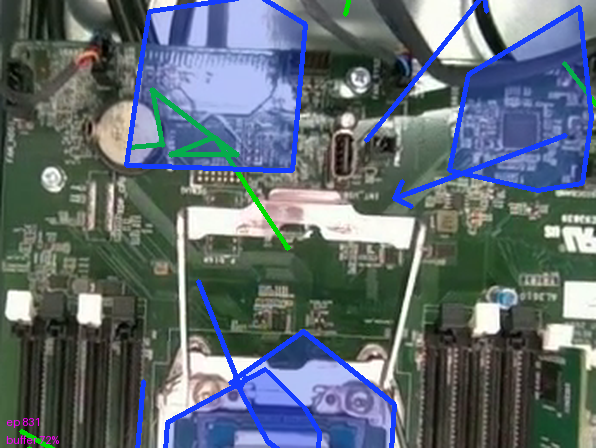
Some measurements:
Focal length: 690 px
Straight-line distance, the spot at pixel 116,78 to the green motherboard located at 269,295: 0.083m.
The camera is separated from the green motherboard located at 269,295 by 0.212m.
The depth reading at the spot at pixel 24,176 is 0.211m.
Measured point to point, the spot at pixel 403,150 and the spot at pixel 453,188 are 0.020m apart.
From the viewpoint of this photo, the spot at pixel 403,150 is 0.221m away.
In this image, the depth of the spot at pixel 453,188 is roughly 0.221m.
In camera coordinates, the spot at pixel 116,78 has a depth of 0.215m.
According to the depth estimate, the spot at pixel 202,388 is 0.201m from the camera.
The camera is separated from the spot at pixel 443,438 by 0.208m.
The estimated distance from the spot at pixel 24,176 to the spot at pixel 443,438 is 0.153m.
